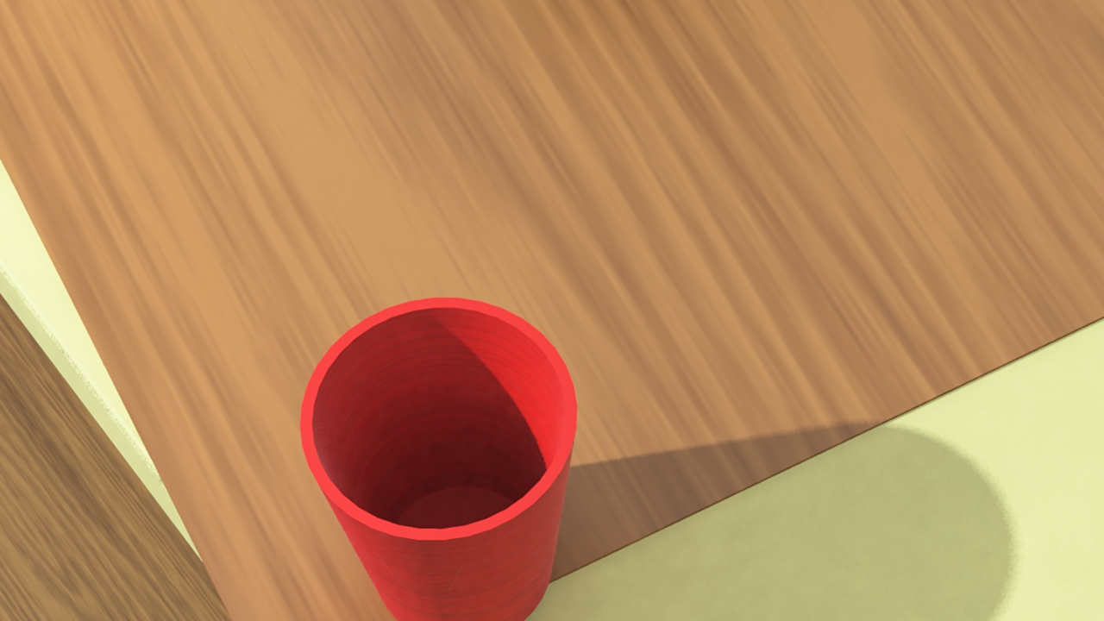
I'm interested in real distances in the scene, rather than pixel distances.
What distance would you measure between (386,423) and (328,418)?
0.032 meters

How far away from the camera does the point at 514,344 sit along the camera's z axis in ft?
2.604

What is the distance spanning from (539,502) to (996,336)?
170mm

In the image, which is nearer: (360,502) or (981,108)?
(360,502)

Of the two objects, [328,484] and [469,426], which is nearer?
[328,484]

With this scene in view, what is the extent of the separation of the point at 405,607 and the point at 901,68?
0.754ft

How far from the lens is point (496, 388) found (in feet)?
2.668

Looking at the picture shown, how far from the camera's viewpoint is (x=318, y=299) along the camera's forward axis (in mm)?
890

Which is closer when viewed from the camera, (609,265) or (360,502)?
(360,502)

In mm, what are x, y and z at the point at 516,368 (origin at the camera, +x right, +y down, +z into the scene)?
(-9, 15, 801)

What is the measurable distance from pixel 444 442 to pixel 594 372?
58 millimetres

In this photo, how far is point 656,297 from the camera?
885 mm

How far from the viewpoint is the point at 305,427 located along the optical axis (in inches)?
30.54

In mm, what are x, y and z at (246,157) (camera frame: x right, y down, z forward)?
(-89, -45, 917)

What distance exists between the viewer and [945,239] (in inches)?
35.03

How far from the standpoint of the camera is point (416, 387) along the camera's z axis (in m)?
0.815

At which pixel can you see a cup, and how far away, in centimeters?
[445,455], 84.1 centimeters

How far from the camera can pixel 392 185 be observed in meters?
0.909
